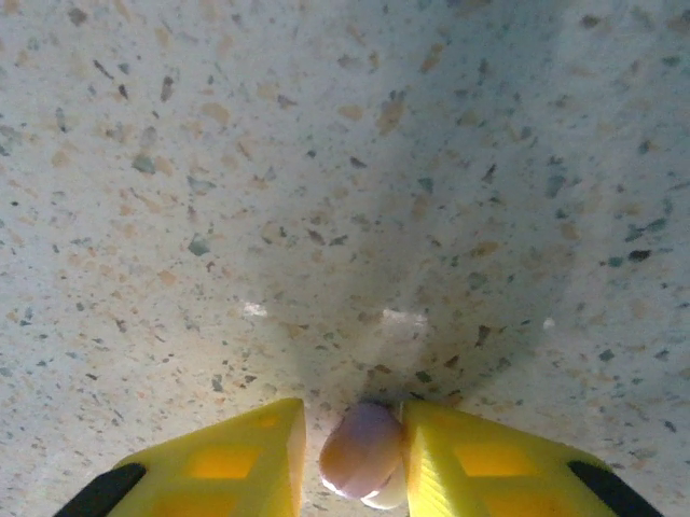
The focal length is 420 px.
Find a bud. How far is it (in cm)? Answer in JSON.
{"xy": [363, 444], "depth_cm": 8.2}
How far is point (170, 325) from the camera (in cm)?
9.1
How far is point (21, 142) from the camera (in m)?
0.07
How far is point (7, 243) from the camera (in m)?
0.09
